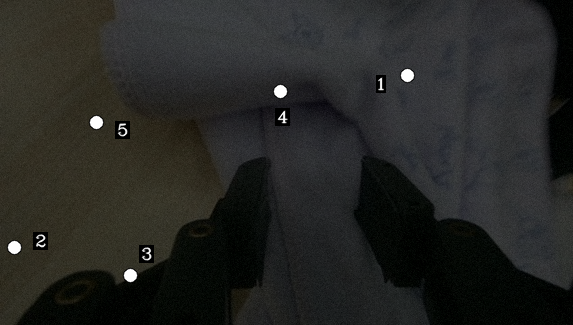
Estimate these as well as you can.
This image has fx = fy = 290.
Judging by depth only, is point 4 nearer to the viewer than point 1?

Yes.

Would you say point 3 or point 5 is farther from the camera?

Point 5.

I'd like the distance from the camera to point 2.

9.6 centimetres.

